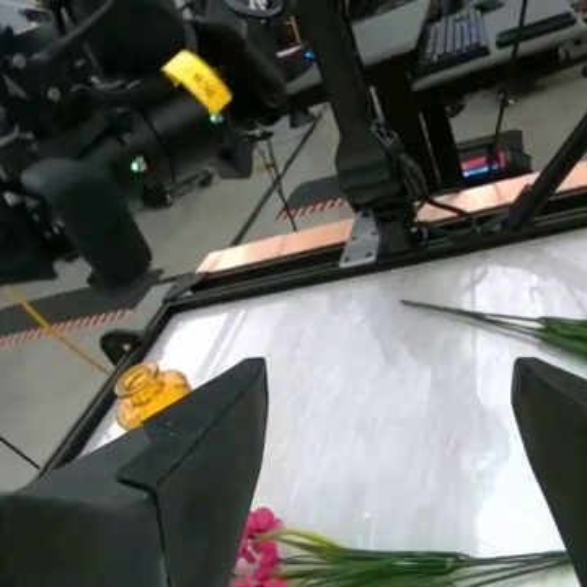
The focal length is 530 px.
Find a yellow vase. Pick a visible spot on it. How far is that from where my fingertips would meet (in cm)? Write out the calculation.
Where the fingertips would meet: pixel (392, 390), depth: about 11.0 cm
Yellow vase: pixel (150, 392), depth: about 50.2 cm
Forward = object depth - fingertip depth = 50.2 - 11.0 = 39.2 cm
Right of the fingertips: about -19.3 cm
Down from the fingertips: about 7.0 cm
Total distance = sqrt(forward^2 + right^2 + down^2) = sqrt(39.2^2 + (-19.3)^2 + 7.0^2) = 44.3 cm
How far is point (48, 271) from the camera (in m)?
0.268
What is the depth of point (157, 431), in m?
0.074
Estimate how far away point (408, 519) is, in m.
0.395
